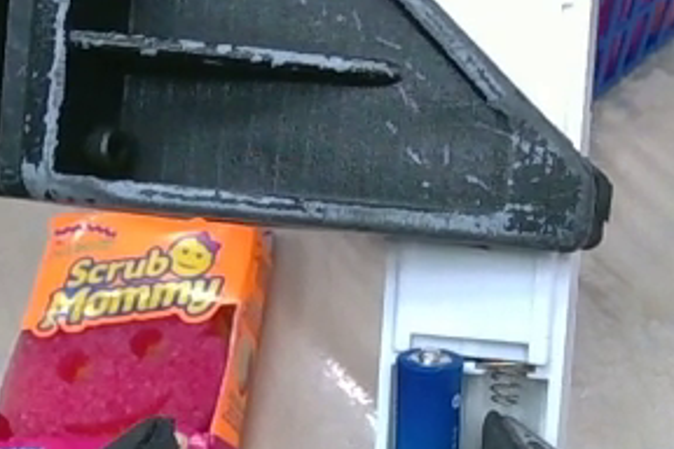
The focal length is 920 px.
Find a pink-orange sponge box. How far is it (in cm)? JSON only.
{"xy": [143, 309], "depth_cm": 41.5}
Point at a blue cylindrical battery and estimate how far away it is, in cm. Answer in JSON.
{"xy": [429, 375], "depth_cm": 14.2}
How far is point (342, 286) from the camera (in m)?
0.451
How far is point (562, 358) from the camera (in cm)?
14.1
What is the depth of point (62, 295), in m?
0.424
